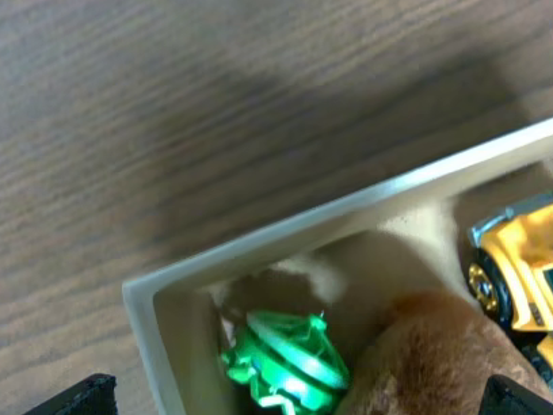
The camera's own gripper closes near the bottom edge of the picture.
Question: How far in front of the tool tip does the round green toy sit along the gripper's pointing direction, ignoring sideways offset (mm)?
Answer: 54

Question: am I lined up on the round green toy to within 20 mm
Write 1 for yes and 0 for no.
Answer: 0

